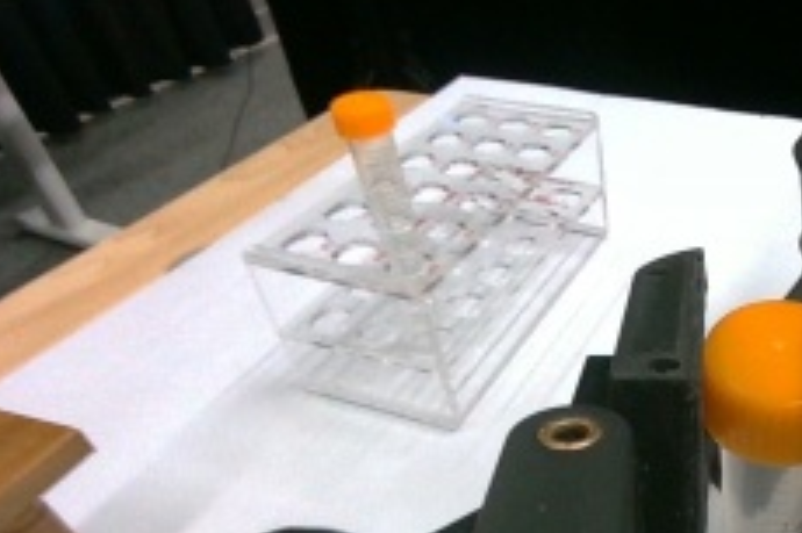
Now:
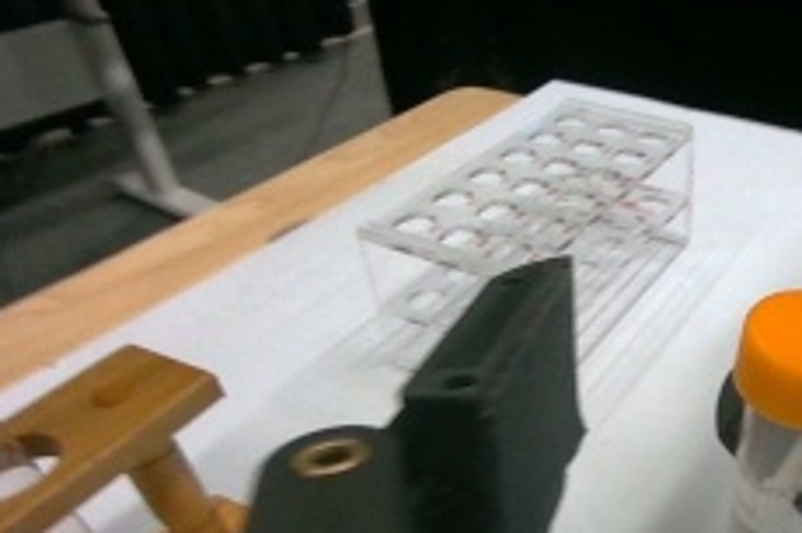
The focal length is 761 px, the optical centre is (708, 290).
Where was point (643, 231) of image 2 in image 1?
[557, 226]
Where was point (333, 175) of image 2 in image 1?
[233, 196]
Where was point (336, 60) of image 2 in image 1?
[246, 72]
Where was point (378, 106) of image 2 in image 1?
[294, 116]
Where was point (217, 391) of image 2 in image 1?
[86, 447]
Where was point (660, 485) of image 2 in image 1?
hidden
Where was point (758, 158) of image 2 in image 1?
[675, 139]
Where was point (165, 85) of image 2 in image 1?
[61, 112]
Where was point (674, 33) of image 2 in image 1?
[591, 16]
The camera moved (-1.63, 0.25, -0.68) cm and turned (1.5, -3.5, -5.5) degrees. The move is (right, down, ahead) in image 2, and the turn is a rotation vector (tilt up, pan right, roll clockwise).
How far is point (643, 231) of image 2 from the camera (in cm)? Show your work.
Match in image 1: (557, 226)
Lens distortion: small
Corrected for the turn = (557, 226) rotated by (-1.5, 3.5, 5.5) degrees = (611, 235)
Parallax in x = 611 - 643 = -32 px
Pixels from centre = 611 - 708 = -97 px
Depth = (focal length * move right - pixels from centre * move ahead) / parallax = (761 * (-1.63) - (-97) * (-0.68)) / (-32) = (-1240.43 - 65.96) / (-32) = -1306.39 / (-32) = 40.8 cm
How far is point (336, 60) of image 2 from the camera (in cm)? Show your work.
Match in image 1: (246, 72)
Lens distortion: small
Corrected for the turn = (246, 72) rotated by (-1.5, 3.5, 5.5) degrees = (331, 61)
Parallax in x = 331 - 336 = -5 px, too small to triangulate
Depth by eye: about 237.2 cm
